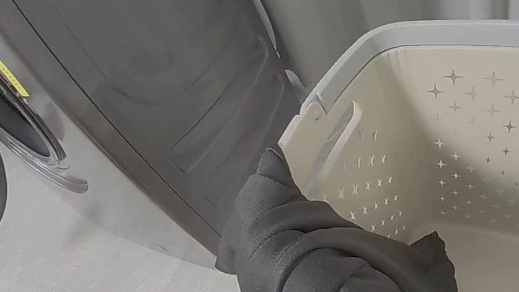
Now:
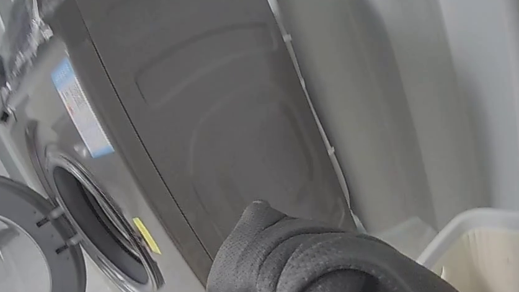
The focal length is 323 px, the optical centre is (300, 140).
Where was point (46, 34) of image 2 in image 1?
out of view
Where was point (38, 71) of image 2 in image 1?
out of view
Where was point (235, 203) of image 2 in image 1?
[114, 28]
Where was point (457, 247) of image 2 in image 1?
[385, 61]
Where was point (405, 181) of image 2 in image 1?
[341, 27]
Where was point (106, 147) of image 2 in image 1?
out of view
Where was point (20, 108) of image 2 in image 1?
out of view
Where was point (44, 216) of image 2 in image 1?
out of view
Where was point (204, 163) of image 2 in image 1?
out of view
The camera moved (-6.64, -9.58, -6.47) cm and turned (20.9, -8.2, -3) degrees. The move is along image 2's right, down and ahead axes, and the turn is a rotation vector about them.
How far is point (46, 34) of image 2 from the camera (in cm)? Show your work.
Match in image 1: out of view, so can't triangulate
Depth: about 27.6 cm
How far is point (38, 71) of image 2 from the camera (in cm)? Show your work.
Match in image 1: out of view, so can't triangulate
Depth: about 33.4 cm
